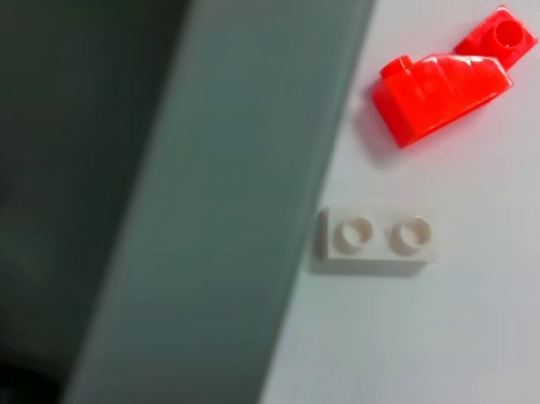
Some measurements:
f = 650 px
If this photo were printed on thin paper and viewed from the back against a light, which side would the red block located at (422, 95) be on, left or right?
left
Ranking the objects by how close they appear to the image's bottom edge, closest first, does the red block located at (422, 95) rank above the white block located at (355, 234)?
no
